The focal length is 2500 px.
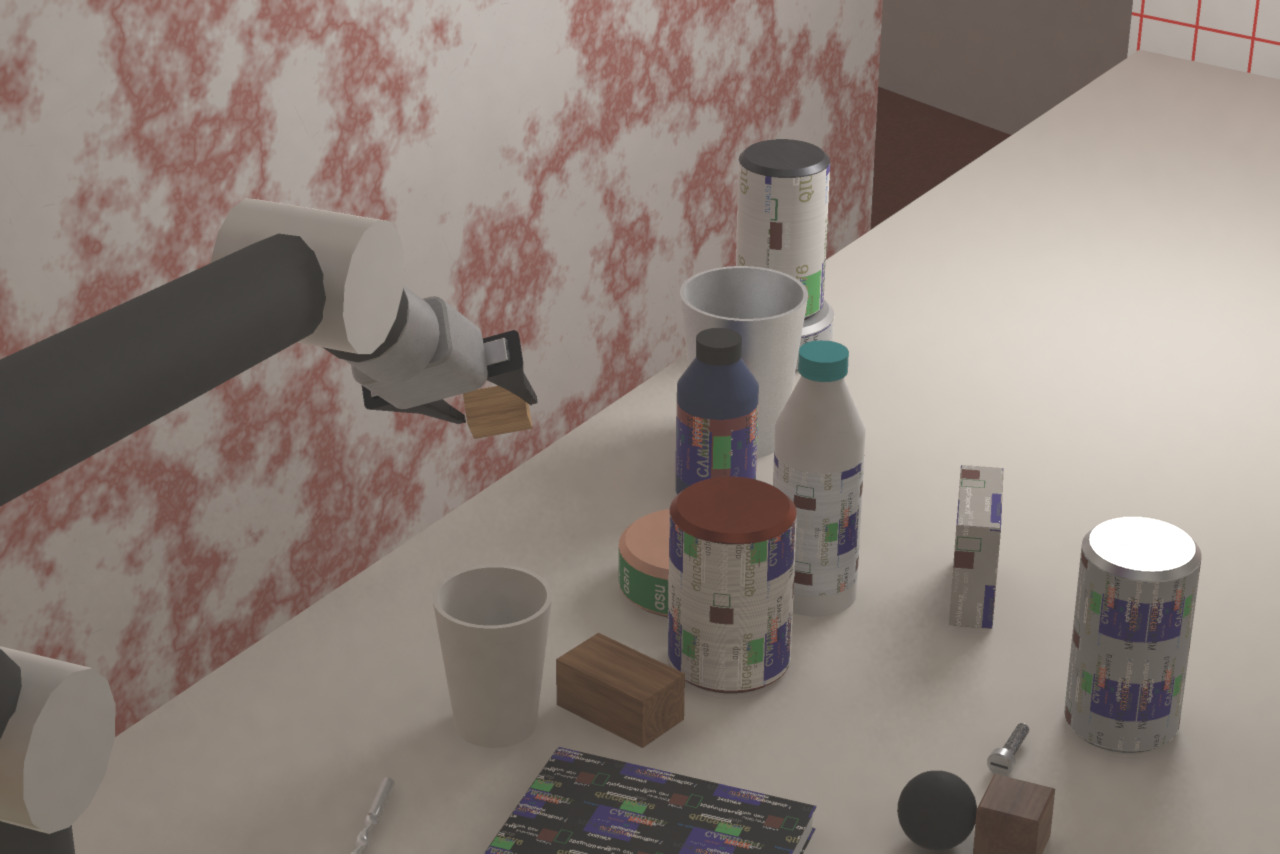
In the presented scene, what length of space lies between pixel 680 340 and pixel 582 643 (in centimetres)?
103.2

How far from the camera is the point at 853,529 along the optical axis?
1534mm

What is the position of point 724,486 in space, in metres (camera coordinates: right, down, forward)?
(0.050, 0.035, 1.472)

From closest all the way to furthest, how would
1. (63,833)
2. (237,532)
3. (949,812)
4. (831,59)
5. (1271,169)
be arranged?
1. (63,833)
2. (949,812)
3. (237,532)
4. (1271,169)
5. (831,59)

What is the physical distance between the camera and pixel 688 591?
1450 millimetres

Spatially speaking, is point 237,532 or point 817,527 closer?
point 817,527

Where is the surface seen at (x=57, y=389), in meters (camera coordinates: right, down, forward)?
(-0.249, -0.016, 1.068)

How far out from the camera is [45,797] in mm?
1071

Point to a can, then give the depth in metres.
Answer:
(785, 212), 1.790 metres

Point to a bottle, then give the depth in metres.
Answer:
(822, 478), 1.505 metres

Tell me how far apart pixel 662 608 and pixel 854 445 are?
0.158 meters

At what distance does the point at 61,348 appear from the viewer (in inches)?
43.08

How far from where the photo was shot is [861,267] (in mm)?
2008

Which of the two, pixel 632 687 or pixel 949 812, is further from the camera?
pixel 632 687

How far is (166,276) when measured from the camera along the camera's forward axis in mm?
1814

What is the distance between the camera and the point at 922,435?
69.28 inches

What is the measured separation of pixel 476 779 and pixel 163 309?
1.205 ft

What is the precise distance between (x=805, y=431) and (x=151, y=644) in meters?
0.652

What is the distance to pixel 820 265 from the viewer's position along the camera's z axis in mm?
1827
